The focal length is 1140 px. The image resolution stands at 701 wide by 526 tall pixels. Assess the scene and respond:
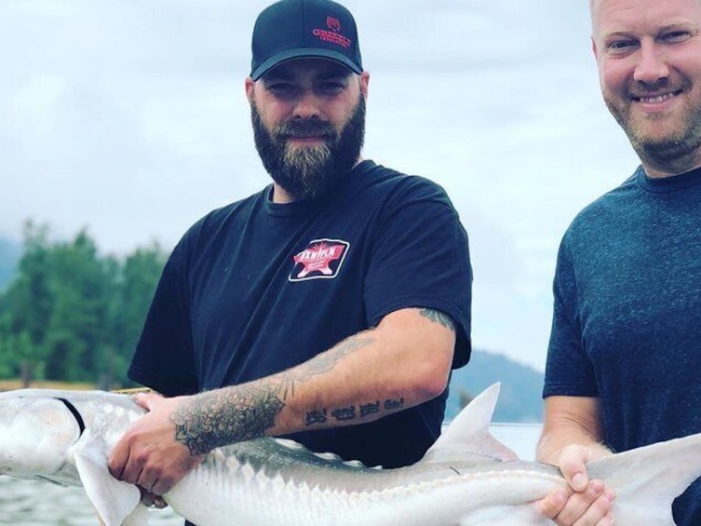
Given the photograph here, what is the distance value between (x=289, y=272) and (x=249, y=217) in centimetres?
54

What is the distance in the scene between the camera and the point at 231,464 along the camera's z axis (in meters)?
4.55

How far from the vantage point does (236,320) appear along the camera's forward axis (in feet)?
16.4

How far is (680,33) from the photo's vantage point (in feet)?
15.0

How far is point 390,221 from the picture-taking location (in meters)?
4.76

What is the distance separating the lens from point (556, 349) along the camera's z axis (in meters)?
5.11

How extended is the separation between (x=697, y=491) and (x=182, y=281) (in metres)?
2.55

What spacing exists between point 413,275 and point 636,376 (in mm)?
984

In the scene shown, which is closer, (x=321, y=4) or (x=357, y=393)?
(x=357, y=393)

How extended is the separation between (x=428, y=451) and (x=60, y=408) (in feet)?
4.79

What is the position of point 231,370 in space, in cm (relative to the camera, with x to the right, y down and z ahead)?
(-51, 47, 494)

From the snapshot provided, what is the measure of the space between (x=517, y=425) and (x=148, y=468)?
311 centimetres

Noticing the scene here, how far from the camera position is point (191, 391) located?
570 centimetres

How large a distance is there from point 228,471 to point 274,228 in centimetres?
117

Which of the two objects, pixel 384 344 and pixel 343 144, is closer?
pixel 384 344

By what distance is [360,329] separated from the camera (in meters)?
4.68

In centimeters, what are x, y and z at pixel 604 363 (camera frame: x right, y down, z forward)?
(105, 41, 473)

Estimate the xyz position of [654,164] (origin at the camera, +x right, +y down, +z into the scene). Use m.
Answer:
(1.27, -0.41, 4.77)

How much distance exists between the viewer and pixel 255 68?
517 centimetres

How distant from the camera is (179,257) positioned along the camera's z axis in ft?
18.2
